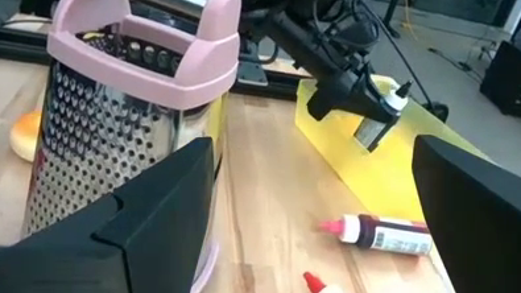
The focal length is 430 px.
Input: Toward the yellow bin at pixel (373, 173), does the bottle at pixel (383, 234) need to move up or down in the image?
Output: up
Input: Quick one: is the gripper right or left of the yellow bin at pixel (373, 173) in the frame?
Output: left
Input: Will moving the gripper forward by 24 in undershoot the bottle at the fingertips?
Output: No
